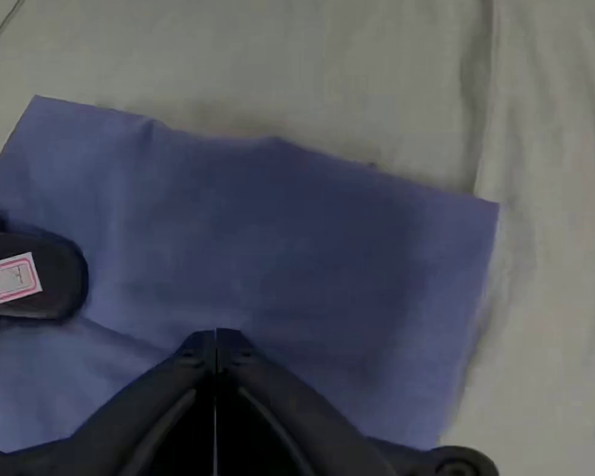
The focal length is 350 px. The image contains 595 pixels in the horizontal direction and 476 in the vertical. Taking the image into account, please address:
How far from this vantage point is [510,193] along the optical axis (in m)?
0.153

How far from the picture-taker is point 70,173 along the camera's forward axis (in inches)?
6.41

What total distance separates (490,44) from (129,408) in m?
0.240

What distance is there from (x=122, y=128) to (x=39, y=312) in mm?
107

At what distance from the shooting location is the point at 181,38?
0.636ft

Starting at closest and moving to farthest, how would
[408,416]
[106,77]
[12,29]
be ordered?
[408,416] < [106,77] < [12,29]

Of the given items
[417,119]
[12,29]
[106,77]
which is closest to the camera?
[417,119]

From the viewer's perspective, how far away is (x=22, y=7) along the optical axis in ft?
0.801

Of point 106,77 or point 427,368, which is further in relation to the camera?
point 106,77

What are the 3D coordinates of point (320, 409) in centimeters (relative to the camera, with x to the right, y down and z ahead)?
(0.7, 3.7, 7.1)

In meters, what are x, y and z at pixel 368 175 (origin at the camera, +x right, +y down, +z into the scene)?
(0.032, -0.026, 0.149)

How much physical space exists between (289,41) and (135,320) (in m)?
0.176

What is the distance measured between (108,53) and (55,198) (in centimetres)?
12.0

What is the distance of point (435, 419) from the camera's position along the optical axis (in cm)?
13.5

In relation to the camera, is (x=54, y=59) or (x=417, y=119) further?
(x=54, y=59)

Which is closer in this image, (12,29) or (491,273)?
(491,273)

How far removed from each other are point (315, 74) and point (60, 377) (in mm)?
214

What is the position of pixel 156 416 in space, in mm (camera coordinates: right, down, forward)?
(-27, 39, 64)

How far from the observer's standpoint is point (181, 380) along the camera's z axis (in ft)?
0.256

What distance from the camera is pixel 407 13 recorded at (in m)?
0.180

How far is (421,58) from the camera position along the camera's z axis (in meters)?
0.172

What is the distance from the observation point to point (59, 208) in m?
0.164

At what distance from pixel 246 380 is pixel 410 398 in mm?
86
